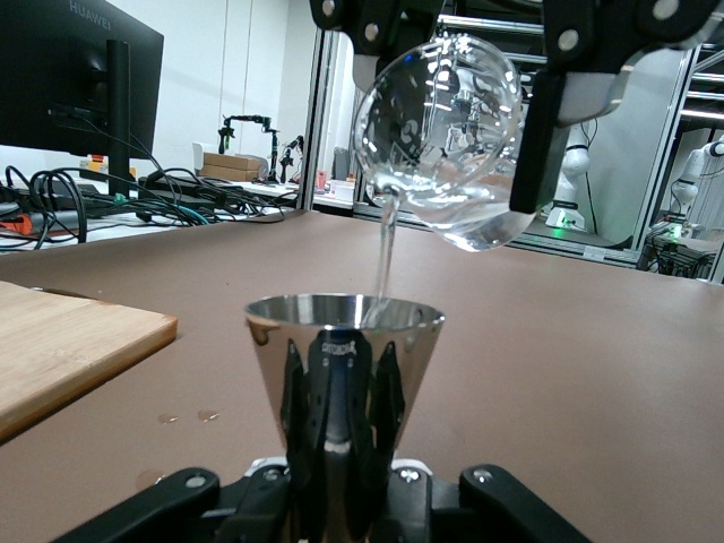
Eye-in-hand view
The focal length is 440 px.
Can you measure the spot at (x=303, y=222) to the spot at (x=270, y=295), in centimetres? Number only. 65.1
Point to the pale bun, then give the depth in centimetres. can't see any pale bun
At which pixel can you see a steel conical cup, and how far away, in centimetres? (x=345, y=373), 8.4cm
